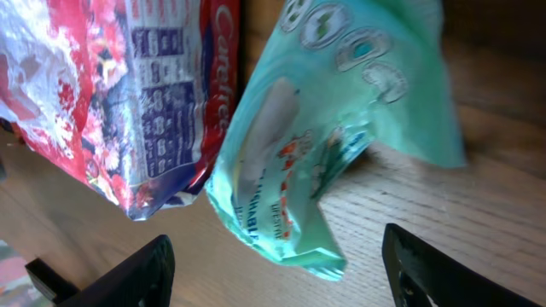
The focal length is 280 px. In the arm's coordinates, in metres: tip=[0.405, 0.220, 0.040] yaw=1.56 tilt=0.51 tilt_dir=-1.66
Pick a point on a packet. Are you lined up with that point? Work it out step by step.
Packet: pixel (347, 88)
Where the gripper would land: (281, 239)
Offset right in the picture: about 0.016 m
Offset up in the picture: about 0.056 m
Picture right, in the arm's axes = (cos(yaw), sin(yaw)) = (cos(1.56), sin(1.56)) = (0.011, 1.000)
Picture up, in the arm's axes = (-sin(yaw), cos(yaw)) = (-1.000, 0.011)
Move = offset right * picture right + offset up * picture up = 0.016 * (0.011, 1.000) + 0.056 * (-1.000, 0.011) = (-0.056, 0.017) m
Goal = tip + move = (0.405, 0.220) + (-0.056, 0.017) = (0.349, 0.237) m
Distance to move = sqrt((-0.056)^2 + 0.017^2) = 0.059 m
Lined up (within 0.02 m)? 0.059 >= 0.02, so no
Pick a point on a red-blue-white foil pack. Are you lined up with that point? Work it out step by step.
Red-blue-white foil pack: pixel (118, 72)
Where the gripper would land: (281, 239)
Offset right in the picture: about -0.050 m
Offset up in the picture: about 0.058 m
Picture right, in the arm's axes = (cos(yaw), sin(yaw)) = (cos(1.56), sin(1.56)) = (0.011, 1.000)
Picture up, in the arm's axes = (-sin(yaw), cos(yaw)) = (-1.000, 0.011)
Move = offset right * picture right + offset up * picture up = -0.050 * (0.011, 1.000) + 0.058 * (-1.000, 0.011) = (-0.059, -0.049) m
Goal = tip + move = (0.405, 0.220) + (-0.059, -0.049) = (0.346, 0.171) m
Distance to move = sqrt((-0.059)^2 + (-0.049)^2) = 0.077 m
Lined up (within 0.02 m)? 0.077 >= 0.02, so no
